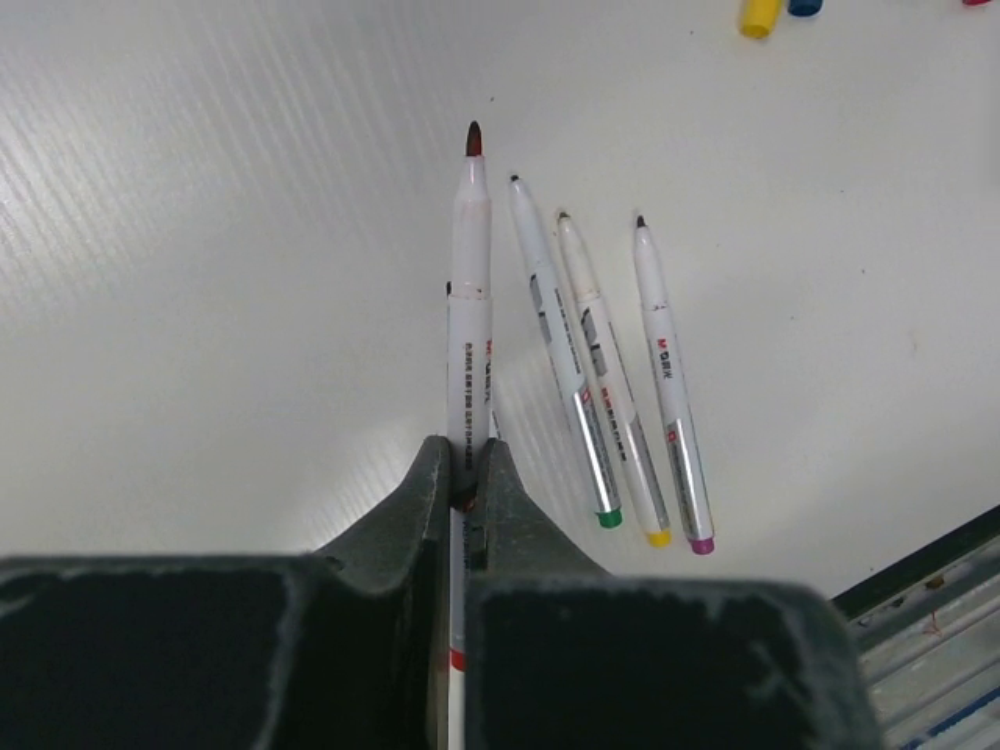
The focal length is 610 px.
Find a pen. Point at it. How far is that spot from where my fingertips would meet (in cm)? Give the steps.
Where the fingertips would meet: pixel (503, 456), depth ≈ 14.9 cm
Pen: pixel (658, 321), depth ≈ 22.0 cm
Ahead = object depth − fingertip depth = 22.0 − 14.9 = 7.1 cm
Right of the fingertips ≈ 5.6 cm
Down from the fingertips ≈ -4.0 cm
Total distance = √(ahead² + right² + down²) = √(7.1² + 5.6² + (-4.0)²) = 9.9 cm
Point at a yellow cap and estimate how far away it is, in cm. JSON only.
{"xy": [752, 24], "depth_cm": 21.0}
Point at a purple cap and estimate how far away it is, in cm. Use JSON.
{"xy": [703, 546], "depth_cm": 23.9}
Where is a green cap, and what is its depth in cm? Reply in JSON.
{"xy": [610, 519], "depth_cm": 22.6}
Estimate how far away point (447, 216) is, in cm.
20.0
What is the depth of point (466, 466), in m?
0.12
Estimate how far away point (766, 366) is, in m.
0.24
